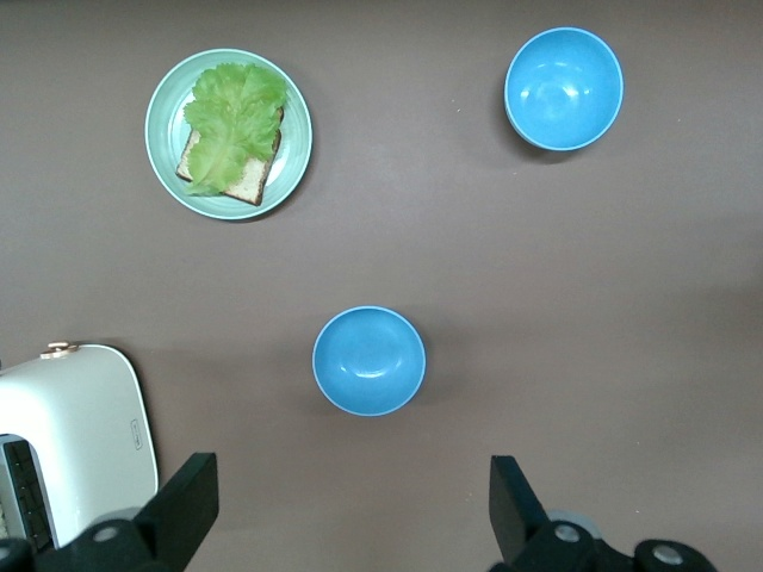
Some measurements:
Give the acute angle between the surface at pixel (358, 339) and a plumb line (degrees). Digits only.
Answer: 75
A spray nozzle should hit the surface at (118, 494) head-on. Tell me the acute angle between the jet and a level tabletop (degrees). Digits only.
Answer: 1
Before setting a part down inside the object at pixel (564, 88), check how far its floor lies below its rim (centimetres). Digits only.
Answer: 3.8
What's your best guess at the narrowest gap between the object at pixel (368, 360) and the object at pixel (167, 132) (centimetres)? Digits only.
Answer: 15.3
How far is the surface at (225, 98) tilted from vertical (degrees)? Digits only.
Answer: 78
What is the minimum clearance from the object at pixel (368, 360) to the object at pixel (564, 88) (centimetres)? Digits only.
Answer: 25.9
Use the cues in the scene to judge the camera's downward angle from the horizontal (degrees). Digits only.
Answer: 84
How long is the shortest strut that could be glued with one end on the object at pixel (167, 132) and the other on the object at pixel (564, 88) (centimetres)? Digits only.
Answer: 22.7
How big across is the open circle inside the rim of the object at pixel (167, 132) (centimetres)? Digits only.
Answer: 18.7
